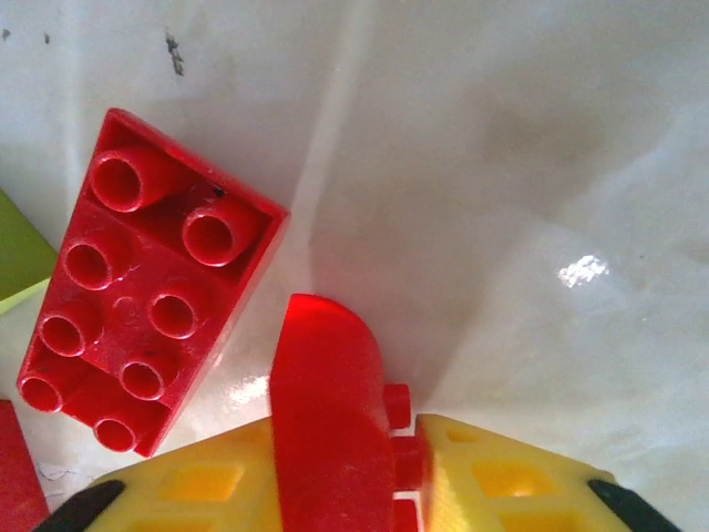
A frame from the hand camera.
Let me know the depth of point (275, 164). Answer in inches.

approximately 3.4 inches

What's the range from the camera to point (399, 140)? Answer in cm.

approximately 8.1 centimetres

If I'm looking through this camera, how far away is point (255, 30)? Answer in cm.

approximately 7.7 centimetres

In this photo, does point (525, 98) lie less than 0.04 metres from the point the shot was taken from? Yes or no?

no

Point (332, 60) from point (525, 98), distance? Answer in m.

approximately 0.035 metres

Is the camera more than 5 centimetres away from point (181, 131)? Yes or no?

yes

